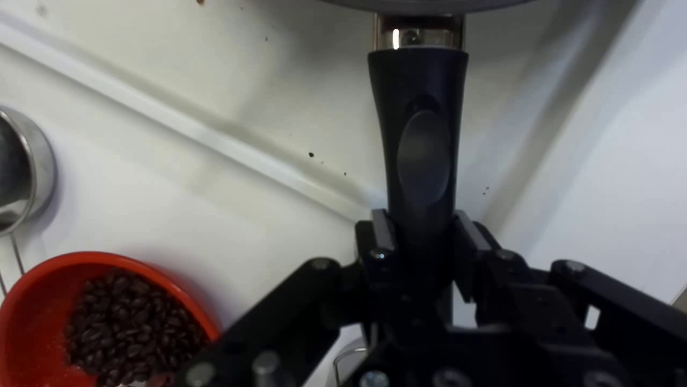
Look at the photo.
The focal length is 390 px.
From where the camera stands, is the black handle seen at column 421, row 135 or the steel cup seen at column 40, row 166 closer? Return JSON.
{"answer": "black handle"}
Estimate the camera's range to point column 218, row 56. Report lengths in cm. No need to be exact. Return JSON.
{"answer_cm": 25}
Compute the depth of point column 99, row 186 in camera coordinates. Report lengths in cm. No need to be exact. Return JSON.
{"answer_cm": 28}
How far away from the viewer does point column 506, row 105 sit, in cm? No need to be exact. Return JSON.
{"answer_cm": 23}
